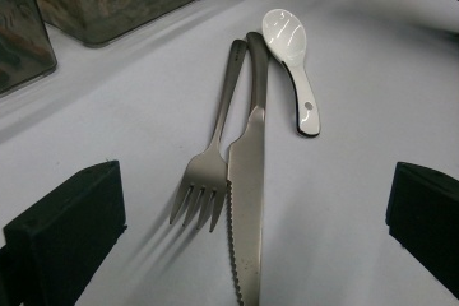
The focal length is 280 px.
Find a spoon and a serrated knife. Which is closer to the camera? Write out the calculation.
Spoon: pixel (283, 33), depth ≈ 23.8 cm
Serrated knife: pixel (246, 151), depth ≈ 16.5 cm
Comparison: 16.5 < 23.8
Answer: serrated knife
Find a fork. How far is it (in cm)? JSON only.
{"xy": [202, 191], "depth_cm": 14.7}
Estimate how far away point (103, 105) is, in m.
0.173
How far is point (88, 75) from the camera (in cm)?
18.7
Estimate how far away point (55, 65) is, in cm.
18.4
